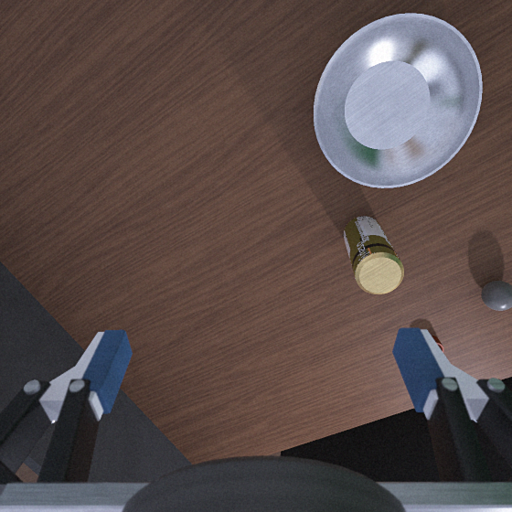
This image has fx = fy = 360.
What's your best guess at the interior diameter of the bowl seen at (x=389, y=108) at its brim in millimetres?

176

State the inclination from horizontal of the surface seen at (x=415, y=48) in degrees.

40

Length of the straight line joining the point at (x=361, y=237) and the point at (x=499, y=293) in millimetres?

225

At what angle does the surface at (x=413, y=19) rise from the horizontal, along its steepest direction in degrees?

67

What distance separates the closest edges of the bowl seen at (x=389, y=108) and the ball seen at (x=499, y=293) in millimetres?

199

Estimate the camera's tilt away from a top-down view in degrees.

26

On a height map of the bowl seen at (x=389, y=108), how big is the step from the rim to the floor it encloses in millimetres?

44

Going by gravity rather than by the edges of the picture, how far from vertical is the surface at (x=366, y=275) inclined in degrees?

90

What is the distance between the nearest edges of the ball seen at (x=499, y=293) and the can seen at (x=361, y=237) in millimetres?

164

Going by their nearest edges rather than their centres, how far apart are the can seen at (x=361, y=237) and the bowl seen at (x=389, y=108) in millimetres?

51

